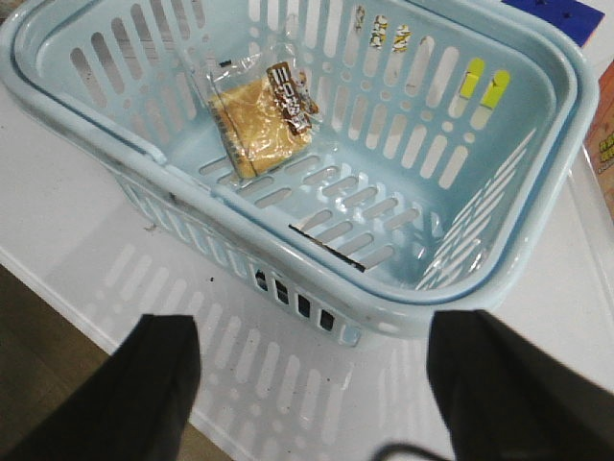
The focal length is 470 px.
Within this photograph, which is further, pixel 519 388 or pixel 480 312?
pixel 480 312

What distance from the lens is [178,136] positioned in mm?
449

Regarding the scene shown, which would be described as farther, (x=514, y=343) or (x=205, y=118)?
(x=205, y=118)

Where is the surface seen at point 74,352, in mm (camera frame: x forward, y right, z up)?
(1136, -547, -318)

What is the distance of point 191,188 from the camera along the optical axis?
0.226 m

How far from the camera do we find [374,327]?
20.7 cm

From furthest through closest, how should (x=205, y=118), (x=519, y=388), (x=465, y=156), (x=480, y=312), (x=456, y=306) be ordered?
(x=205, y=118)
(x=465, y=156)
(x=456, y=306)
(x=480, y=312)
(x=519, y=388)

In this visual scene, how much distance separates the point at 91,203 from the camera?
1.428 feet

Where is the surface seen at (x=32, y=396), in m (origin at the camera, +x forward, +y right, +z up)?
(1.084, -0.618, -0.402)

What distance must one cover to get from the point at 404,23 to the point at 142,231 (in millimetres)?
276

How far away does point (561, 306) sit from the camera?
40.4 centimetres

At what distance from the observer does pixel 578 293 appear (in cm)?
41.1

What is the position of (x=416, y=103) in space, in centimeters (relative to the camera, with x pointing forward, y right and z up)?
(37.9, 9.0, 9.3)

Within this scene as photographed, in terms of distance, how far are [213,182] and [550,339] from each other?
0.320 m

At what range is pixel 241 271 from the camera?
0.376 m

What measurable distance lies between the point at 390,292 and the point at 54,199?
0.357m

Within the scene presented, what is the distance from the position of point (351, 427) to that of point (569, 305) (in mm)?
213

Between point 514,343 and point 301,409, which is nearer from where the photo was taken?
point 514,343

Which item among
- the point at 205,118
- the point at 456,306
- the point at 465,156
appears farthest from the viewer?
the point at 205,118

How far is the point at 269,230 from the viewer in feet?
0.713

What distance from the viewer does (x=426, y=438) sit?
0.349 metres

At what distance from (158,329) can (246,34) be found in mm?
381

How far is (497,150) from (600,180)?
0.588ft
